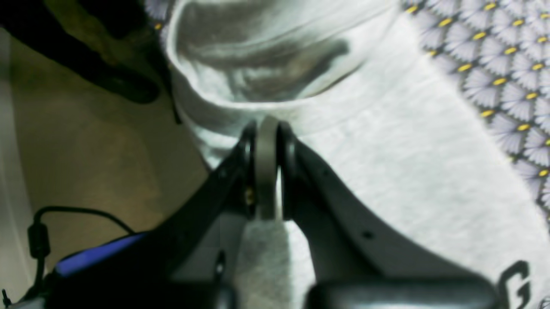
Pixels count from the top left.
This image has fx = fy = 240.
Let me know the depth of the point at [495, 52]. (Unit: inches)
6.7

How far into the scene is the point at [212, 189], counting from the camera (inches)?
3.0

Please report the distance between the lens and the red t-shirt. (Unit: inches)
No red t-shirt in view.

